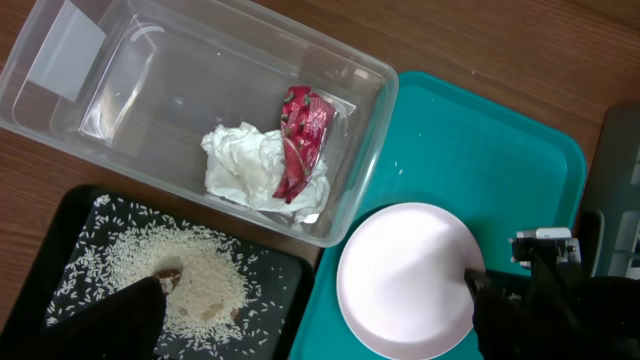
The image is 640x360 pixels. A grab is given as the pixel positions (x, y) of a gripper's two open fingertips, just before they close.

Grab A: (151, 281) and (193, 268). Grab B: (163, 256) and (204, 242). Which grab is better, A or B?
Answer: A

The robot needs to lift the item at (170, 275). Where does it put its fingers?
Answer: [[157, 284], [190, 271]]

